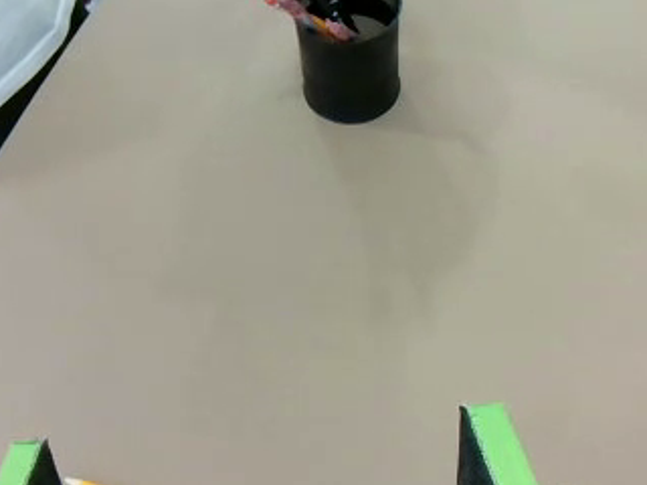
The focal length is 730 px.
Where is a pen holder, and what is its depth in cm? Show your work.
Pixel: (350, 75)
Edge pixels: (299, 42), (396, 44)
Apparent span = √((396 - 299)² + (44 - 42)²) = 97 px
Real span ≈ 7.3 cm
Depth = focal length × real span / apparent span = 730 × 7.3 / 97 = 54.9 cm
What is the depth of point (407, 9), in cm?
64.0
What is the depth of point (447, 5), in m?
0.64
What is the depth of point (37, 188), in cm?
61.3
